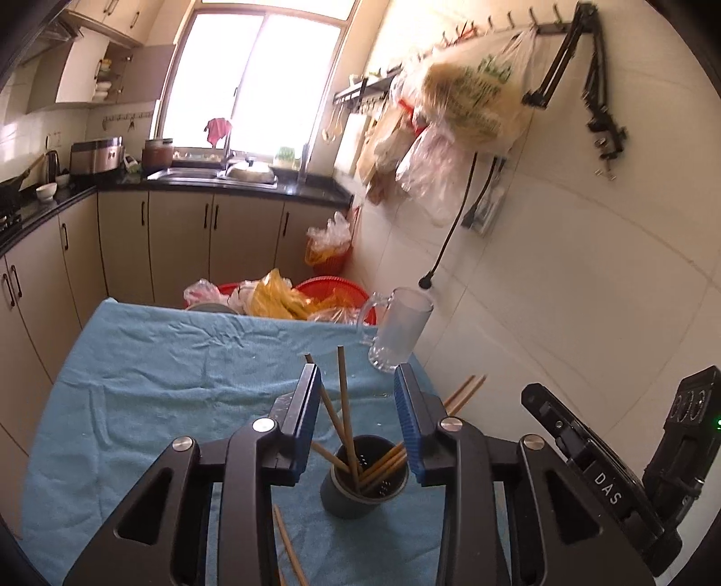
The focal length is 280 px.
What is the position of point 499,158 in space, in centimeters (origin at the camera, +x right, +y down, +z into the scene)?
(31.5, -31.6, 50.1)

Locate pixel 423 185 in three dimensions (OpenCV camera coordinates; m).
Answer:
(0.158, -0.280, 0.623)

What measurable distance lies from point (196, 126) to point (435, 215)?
1.758 metres

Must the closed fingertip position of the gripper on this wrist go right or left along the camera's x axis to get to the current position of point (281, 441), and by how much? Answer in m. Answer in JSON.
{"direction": "left", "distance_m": 0.024}

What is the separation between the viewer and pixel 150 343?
1.263 ft

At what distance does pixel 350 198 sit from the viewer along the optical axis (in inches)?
54.74

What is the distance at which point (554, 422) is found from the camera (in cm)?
13.1

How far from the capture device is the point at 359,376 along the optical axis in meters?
0.496

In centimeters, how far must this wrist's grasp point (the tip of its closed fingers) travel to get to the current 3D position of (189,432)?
31.6

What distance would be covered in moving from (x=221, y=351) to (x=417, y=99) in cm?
62.7

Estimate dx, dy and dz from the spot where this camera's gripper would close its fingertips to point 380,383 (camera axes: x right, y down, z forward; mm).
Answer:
(40, 118, 359)

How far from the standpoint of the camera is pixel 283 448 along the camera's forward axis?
0.076 metres

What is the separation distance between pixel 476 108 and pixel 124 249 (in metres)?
1.662

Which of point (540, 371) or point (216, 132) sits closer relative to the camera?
point (540, 371)

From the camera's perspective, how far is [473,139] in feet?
1.471

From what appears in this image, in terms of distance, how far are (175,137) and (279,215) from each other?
1.092 meters

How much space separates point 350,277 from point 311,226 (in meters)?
0.358

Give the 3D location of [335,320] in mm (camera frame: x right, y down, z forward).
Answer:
(-71, 62, 847)

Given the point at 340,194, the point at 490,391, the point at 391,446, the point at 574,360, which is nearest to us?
the point at 391,446

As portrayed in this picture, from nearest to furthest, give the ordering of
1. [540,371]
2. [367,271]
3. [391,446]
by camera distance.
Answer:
[391,446]
[540,371]
[367,271]

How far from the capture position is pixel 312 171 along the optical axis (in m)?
1.684

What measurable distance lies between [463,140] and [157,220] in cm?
139.0

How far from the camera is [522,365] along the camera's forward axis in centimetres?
44.8

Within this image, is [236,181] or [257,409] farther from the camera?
[236,181]

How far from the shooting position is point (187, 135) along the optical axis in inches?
53.94

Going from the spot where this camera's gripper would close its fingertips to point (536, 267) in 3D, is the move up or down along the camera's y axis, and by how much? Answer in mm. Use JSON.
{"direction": "up", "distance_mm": 96}

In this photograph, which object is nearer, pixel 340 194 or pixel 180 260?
pixel 180 260
